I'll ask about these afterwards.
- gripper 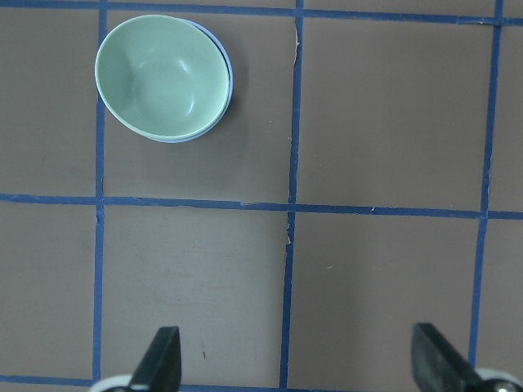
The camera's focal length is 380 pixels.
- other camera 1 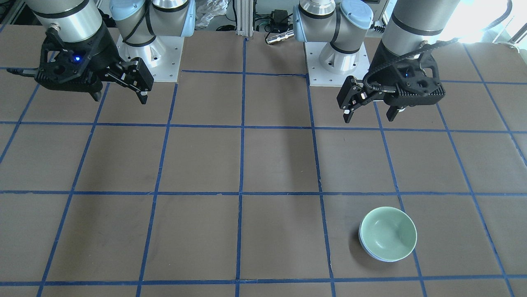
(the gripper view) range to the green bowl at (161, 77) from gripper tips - 385 millimeters
